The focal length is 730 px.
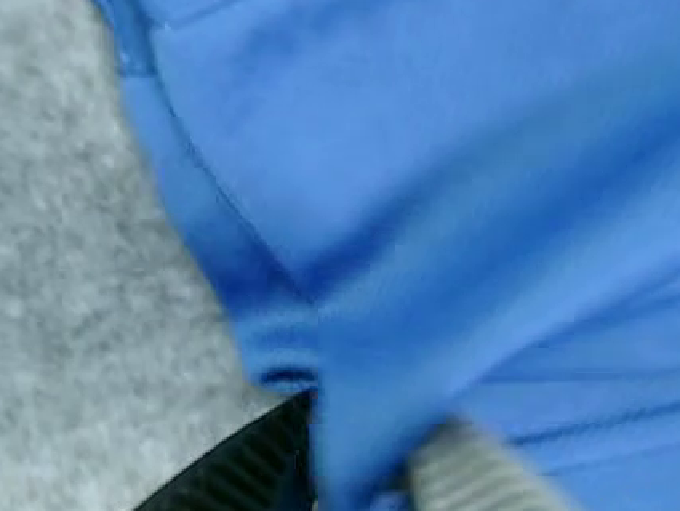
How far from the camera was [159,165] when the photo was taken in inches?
4.44

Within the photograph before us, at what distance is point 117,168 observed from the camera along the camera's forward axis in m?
0.113

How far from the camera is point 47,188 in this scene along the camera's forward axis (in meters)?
0.114

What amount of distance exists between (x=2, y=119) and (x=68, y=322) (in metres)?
0.033

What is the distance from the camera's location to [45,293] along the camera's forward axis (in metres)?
0.118

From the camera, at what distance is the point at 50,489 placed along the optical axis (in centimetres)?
12.6

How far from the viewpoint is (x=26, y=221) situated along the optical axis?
0.379 feet

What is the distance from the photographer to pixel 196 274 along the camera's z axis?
11.7 centimetres

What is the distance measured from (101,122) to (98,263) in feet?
0.072

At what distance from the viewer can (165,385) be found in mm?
121

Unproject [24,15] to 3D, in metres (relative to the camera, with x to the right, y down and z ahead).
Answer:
(-0.045, -0.034, 0.108)

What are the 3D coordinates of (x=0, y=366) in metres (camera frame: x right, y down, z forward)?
(-0.056, 0.018, 0.121)

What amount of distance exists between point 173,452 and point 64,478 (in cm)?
2.0

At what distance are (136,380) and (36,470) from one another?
0.082 feet

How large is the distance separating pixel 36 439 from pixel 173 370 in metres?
0.027

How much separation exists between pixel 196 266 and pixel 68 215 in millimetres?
21

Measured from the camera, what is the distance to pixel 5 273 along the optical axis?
118mm

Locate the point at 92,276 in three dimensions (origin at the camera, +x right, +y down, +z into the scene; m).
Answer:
(-0.040, 0.003, 0.117)
